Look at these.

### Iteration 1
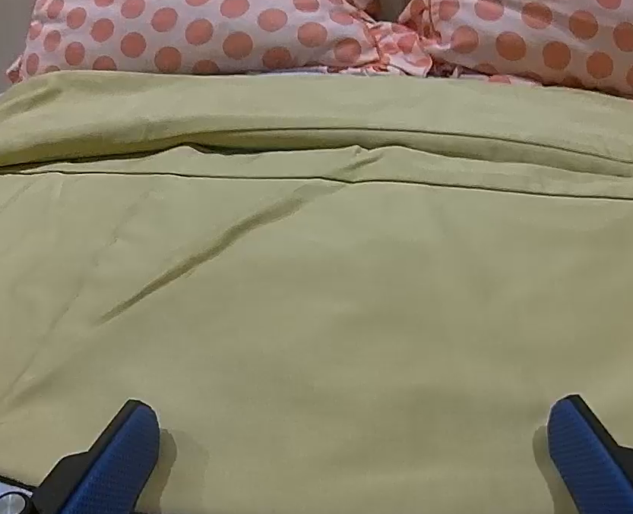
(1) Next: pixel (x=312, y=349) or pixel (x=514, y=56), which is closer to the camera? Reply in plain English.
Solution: Pixel (x=312, y=349) is the nearer one.
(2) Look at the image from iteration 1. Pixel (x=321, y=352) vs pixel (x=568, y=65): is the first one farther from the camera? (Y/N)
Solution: N.

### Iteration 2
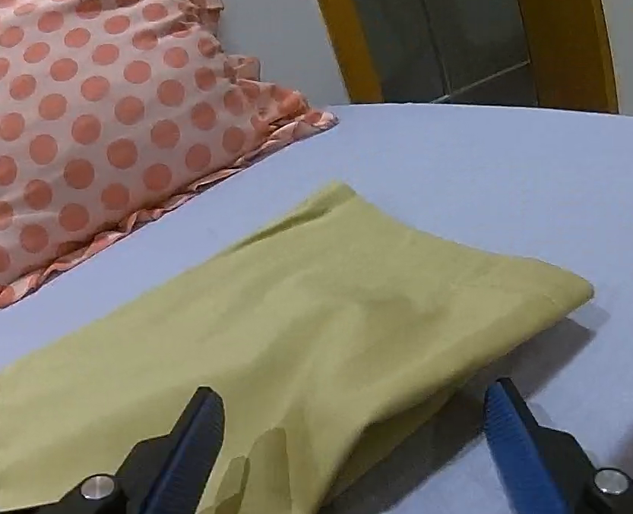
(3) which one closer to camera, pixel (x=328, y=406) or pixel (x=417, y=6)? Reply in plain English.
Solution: Pixel (x=328, y=406), by the look of it.
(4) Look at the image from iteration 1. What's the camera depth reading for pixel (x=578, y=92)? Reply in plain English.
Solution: Depth: 0.355 m.
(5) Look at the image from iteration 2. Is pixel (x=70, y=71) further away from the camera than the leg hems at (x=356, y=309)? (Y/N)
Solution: Y.
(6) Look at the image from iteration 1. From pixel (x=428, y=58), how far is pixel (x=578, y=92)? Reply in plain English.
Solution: I'd say 0.147 m.
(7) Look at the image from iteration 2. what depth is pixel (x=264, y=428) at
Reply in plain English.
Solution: Its depth is about 0.134 m.
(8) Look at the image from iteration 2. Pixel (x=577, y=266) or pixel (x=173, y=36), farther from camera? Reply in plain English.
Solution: Pixel (x=173, y=36), I'd say.
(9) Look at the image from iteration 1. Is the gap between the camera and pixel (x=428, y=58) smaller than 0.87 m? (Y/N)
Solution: Y.
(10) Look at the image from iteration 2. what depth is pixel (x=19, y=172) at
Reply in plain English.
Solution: It's roughly 0.366 m from the lens.
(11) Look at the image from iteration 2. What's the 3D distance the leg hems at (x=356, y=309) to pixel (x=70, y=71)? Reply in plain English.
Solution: Straight line: 0.391 m.
